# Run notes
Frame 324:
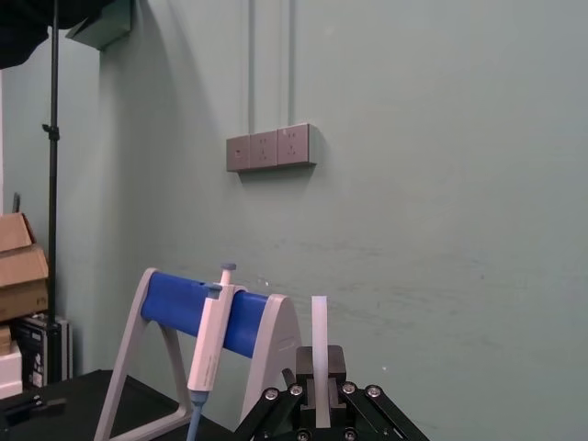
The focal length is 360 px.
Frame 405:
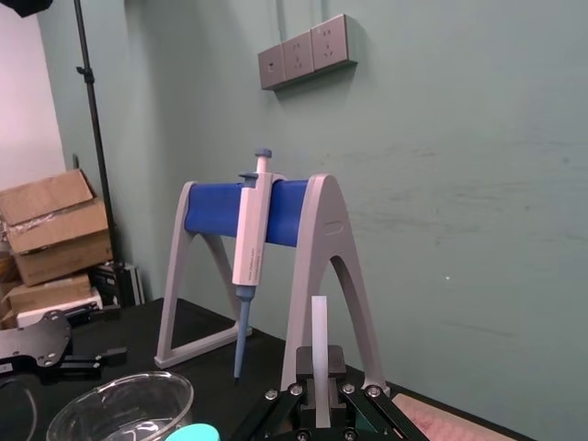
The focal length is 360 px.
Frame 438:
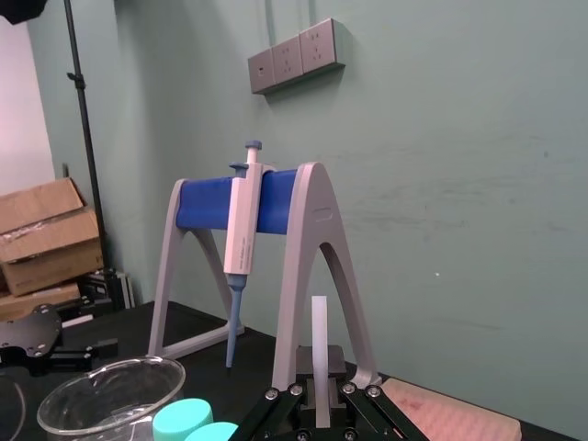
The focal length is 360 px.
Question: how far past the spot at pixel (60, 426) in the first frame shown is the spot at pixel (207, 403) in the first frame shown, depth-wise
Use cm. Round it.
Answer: 43

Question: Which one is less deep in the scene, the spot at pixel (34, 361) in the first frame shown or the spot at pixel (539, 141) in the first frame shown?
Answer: spot at pixel (539, 141) in the first frame shown

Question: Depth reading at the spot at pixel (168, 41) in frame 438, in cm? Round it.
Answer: 119

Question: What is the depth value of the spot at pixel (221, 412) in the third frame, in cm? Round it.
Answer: 42

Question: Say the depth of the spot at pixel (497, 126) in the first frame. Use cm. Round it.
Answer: 61

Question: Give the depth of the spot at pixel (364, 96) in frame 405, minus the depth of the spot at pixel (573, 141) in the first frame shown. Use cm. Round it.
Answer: 18

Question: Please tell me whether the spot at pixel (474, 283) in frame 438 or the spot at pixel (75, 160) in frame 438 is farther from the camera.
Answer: spot at pixel (75, 160) in frame 438

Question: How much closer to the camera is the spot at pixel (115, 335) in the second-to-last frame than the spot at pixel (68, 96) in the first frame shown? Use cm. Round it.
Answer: 95

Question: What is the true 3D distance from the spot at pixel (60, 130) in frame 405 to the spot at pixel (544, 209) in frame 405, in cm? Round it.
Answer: 267

